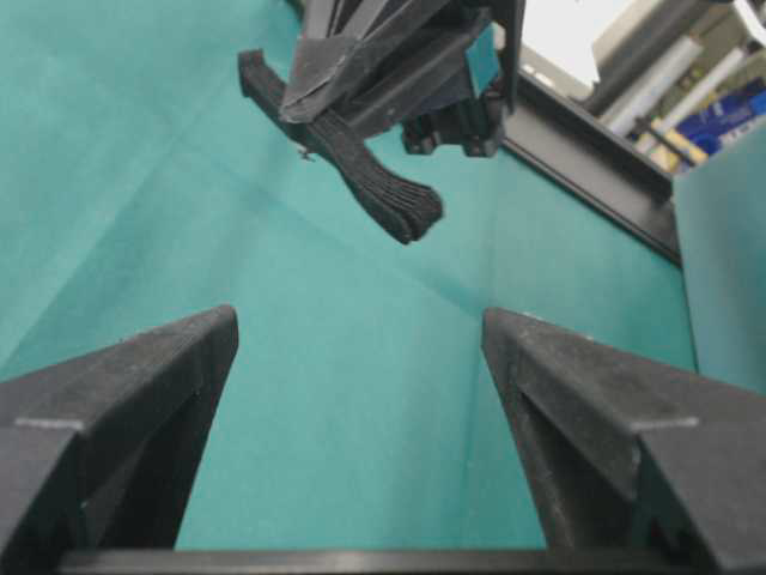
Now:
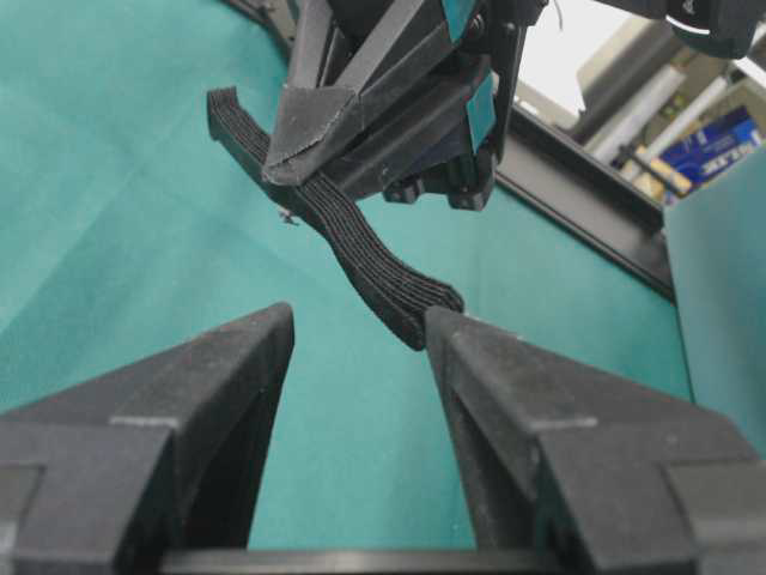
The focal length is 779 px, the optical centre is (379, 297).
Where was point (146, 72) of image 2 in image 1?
[182, 46]
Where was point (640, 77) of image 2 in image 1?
[658, 48]
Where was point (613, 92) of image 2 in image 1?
[630, 63]
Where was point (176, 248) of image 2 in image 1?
[214, 210]
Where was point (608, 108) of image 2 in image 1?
[624, 80]
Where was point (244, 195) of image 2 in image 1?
[275, 162]
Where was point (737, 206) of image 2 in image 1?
[744, 176]
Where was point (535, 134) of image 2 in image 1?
[549, 105]
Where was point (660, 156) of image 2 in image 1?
[675, 128]
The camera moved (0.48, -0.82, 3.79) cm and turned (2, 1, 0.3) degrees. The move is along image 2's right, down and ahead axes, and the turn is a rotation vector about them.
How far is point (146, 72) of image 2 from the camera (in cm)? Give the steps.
In image 1: (182, 46)
Lens distortion: small
Corrected for the turn = (182, 46) rotated by (-2, -1, -0.3) degrees = (168, 76)
Disparity in x = 168 - 146 = 22 px
Pixels from centre = 168 - 379 = -211 px
Depth = (focal length * move right - pixels from centre * move ahead) / disparity = (779 * 0.48 - (-211) * 3.79) / 22 = (373.92 - (-799.69)) / 22 = 1173.61 / 22 = 53.3 cm
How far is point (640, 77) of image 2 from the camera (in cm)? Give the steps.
In image 1: (658, 48)
Lens distortion: small
Corrected for the turn = (658, 48) rotated by (-2, -1, -0.3) degrees = (639, 78)
Disparity in x = 639 - 640 = -1 px, too small to triangulate
Estimated depth ≈ 255.8 cm
